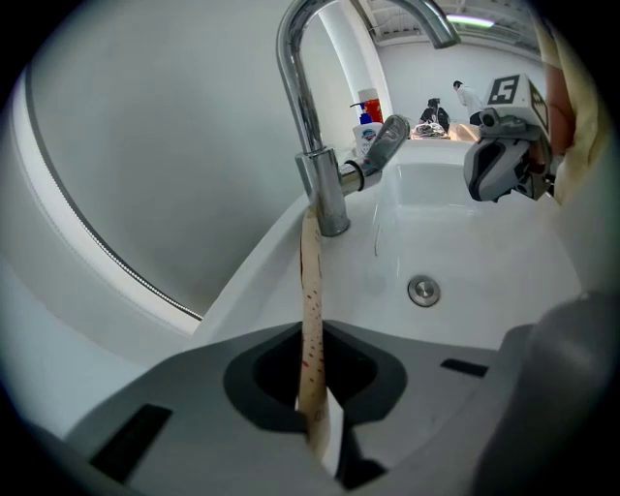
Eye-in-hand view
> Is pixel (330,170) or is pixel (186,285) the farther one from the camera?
Pixel (186,285).
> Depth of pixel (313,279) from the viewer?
4.1 inches.
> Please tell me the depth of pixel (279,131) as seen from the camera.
13.0 inches.
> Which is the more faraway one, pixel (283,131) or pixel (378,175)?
Pixel (283,131).
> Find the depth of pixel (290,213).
7.7 inches.
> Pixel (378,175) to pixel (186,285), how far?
13.2 inches.
